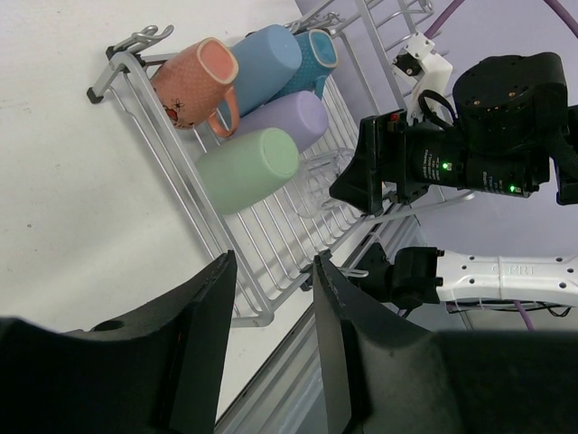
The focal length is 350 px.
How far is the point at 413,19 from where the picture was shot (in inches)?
20.88

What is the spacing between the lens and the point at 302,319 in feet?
1.719

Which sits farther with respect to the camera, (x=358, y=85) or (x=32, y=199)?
(x=358, y=85)

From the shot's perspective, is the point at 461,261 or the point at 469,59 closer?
the point at 461,261

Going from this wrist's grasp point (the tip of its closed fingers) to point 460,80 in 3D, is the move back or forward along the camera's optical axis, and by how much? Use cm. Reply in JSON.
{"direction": "forward", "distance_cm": 12.3}

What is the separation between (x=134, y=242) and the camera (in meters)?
0.378

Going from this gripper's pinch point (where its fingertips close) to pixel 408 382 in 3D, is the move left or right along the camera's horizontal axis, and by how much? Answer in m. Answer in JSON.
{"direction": "right", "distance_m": 0.021}

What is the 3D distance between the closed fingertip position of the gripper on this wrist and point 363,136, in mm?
242

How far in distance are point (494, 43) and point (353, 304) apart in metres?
0.677

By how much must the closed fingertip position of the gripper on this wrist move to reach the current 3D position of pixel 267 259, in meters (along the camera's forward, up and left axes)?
(0.352, -0.038, 0.022)

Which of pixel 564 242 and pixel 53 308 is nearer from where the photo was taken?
pixel 53 308

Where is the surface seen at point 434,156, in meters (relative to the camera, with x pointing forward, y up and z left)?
(0.335, 0.059, -0.140)

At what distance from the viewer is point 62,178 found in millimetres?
344

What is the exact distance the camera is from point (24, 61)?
34.2cm

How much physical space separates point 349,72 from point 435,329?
58.8 cm

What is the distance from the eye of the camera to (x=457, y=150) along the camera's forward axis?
0.321 meters

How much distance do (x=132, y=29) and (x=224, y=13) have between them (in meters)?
0.173

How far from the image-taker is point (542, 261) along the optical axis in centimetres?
45.0

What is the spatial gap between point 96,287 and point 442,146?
35.9 centimetres

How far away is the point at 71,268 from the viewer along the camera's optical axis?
0.333m

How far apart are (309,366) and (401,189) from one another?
0.298 metres

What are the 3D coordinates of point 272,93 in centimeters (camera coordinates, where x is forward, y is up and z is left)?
(41.5, 14.8, 1.8)

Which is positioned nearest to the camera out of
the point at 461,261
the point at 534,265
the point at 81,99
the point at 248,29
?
the point at 81,99

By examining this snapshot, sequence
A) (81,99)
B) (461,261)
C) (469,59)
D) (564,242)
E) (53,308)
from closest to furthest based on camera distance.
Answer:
(53,308) < (81,99) < (461,261) < (469,59) < (564,242)

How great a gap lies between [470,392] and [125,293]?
15.02 inches

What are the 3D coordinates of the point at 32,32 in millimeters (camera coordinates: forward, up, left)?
(353, 189, 257)

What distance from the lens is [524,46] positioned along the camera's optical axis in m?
0.570
